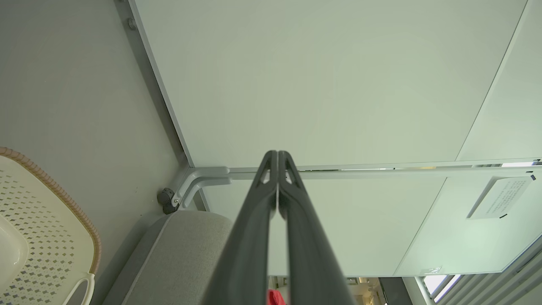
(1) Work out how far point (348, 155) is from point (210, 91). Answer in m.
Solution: 0.596
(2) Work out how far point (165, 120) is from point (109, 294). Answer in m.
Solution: 0.601
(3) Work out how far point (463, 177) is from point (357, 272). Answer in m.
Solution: 0.921
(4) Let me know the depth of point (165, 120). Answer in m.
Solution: 0.854
